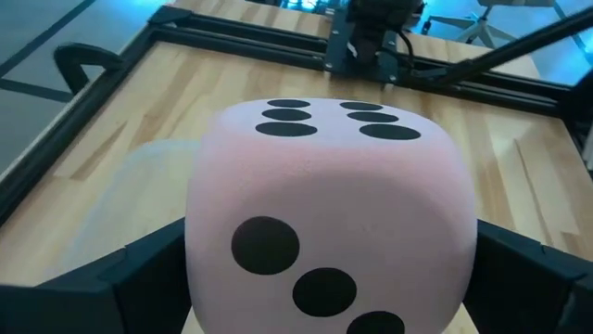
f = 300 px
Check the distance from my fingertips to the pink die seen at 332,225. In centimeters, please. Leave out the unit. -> 4.1
